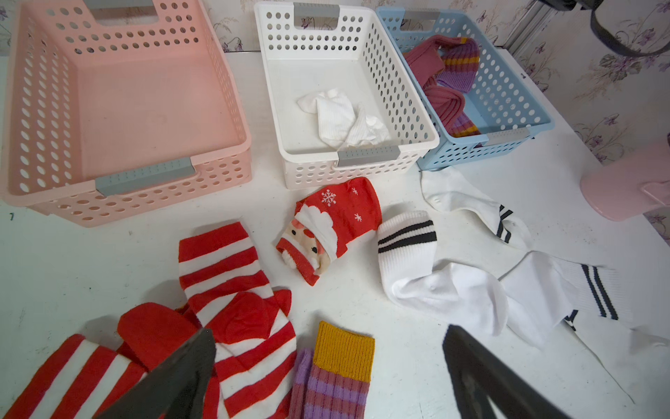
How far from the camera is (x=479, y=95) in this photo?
1.550 ft

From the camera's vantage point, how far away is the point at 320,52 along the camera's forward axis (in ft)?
1.491

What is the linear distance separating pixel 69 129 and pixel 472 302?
0.559m

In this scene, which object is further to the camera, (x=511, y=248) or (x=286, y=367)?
(x=511, y=248)

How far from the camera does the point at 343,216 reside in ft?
1.042

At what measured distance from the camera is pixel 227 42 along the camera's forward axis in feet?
1.470

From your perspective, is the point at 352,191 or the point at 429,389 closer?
the point at 429,389

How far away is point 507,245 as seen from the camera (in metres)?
0.359

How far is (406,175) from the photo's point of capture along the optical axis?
38.2cm

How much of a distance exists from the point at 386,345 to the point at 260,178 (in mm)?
259

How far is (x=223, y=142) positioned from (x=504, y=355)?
458 millimetres

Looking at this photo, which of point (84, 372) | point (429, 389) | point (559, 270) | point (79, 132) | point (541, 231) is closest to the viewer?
point (84, 372)

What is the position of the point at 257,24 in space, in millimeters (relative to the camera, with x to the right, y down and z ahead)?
(-108, -253, 348)

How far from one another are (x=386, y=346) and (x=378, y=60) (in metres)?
0.423

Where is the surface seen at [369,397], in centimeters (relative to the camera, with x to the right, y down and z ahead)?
(4.1, 19.0, 24.9)

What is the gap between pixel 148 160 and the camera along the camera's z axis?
1.038 ft

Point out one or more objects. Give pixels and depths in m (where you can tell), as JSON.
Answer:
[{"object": "pink cup", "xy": [630, 189]}, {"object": "mustard cuff", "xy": [337, 369], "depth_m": 0.238}, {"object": "Santa-face sock", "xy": [333, 224], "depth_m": 0.299}]

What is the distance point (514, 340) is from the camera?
0.982ft
